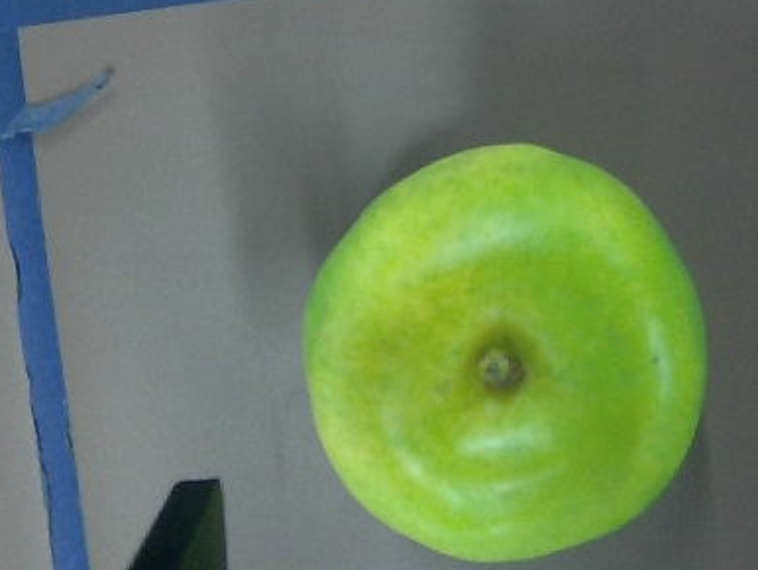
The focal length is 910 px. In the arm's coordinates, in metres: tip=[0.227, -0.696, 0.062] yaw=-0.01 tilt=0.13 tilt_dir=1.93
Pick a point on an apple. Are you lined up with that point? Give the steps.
Apple: pixel (505, 352)
Going straight down, the gripper lands at: (495, 475)
Error right in the picture ≈ 0.003 m
Error up in the picture ≈ 0.023 m
Picture right, in the arm's axes = (cos(yaw), sin(yaw)) = (cos(-0.01), sin(-0.01)) = (1.000, -0.010)
Picture up, in the arm's axes = (-sin(yaw), cos(yaw)) = (0.010, 1.000)
Move = error right × picture right + error up × picture up = 0.003 × (1.000, -0.010) + 0.023 × (0.010, 1.000) = (0.003, 0.023) m
Target = tip + move = (0.227, -0.696) + (0.003, 0.023) = (0.230, -0.673) m
Length of the move = √(0.003² + 0.023²) = 0.023 m
Lined up (within 0.02 m)? 0.023 ≥ 0.02, so no
